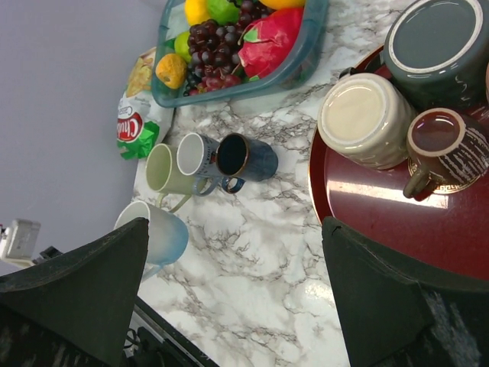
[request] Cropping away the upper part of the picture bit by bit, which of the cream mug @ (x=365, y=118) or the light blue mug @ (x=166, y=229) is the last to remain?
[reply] the light blue mug
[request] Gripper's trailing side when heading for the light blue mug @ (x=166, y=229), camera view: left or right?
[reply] right
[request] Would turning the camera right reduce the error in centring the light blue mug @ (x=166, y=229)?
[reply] no
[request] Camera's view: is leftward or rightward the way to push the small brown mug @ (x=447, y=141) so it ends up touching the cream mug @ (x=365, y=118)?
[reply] leftward
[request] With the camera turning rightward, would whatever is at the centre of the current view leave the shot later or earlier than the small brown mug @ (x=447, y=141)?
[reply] earlier
